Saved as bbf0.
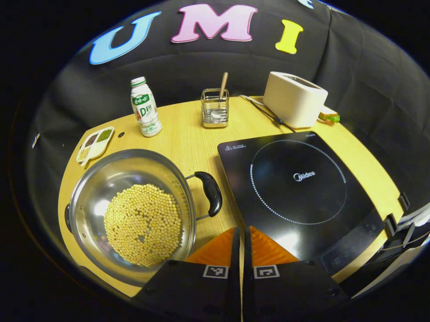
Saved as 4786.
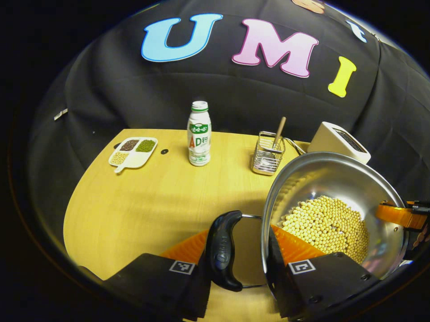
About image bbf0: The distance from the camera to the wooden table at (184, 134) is 41 centimetres.
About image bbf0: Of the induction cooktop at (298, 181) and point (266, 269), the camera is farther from the induction cooktop at (298, 181).
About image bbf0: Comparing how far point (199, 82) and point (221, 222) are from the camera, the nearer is point (221, 222).
